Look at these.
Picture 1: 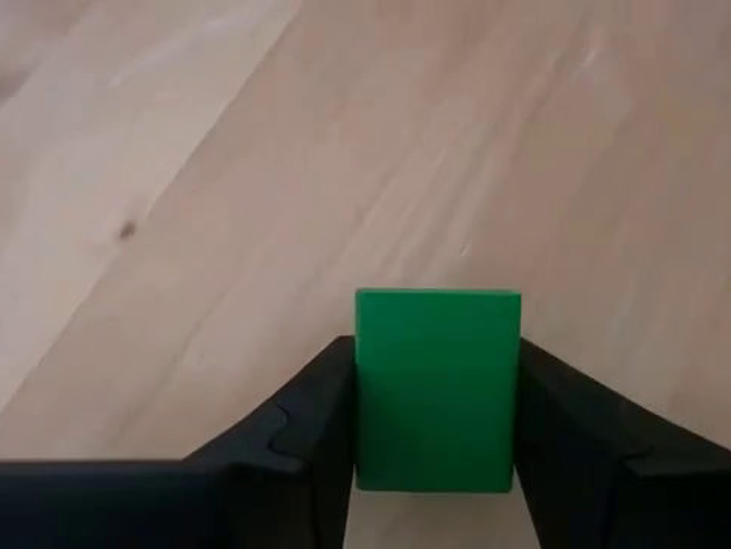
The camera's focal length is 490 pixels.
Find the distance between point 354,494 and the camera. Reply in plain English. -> About 118 millimetres from the camera.
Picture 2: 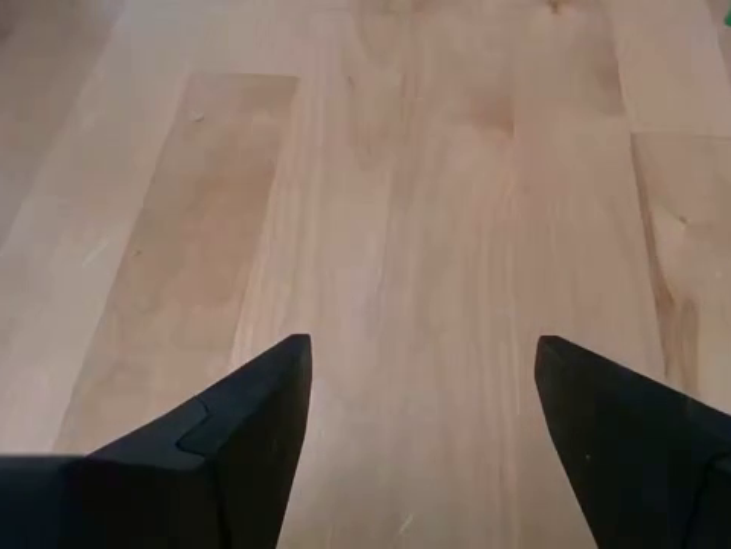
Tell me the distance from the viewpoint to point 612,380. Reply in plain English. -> Roughly 79 millimetres.
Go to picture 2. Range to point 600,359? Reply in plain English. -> Close to 89 millimetres.
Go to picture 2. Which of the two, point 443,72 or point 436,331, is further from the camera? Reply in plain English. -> The more distant is point 443,72.
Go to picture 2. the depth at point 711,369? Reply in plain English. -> I'd say 153 millimetres.
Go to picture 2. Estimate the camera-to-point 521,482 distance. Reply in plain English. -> 140 millimetres.
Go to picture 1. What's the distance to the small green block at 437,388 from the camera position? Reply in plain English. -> It's about 89 millimetres away.
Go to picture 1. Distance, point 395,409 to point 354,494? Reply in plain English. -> It's about 41 millimetres.
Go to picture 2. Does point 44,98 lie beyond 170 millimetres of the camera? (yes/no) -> yes
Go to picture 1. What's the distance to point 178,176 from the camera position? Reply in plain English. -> The depth is 127 millimetres.
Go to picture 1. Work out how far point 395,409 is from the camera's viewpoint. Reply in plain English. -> About 90 millimetres from the camera.
